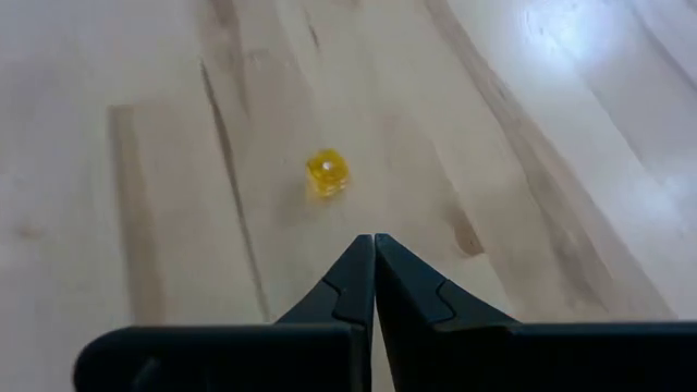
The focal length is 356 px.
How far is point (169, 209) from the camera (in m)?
0.139
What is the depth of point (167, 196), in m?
0.141
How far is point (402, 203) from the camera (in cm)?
14.5
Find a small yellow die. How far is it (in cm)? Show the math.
Pixel: (326, 173)
Endpoints: (317, 153), (337, 194)
Size in the image = sqrt((337 - 317)^2 + (194 - 153)^2) = 46 px
Real size ≈ 1.8 cm
Depth = focal length * real size / size in the image = 356 * 1.8 / 46 = 13.9 cm
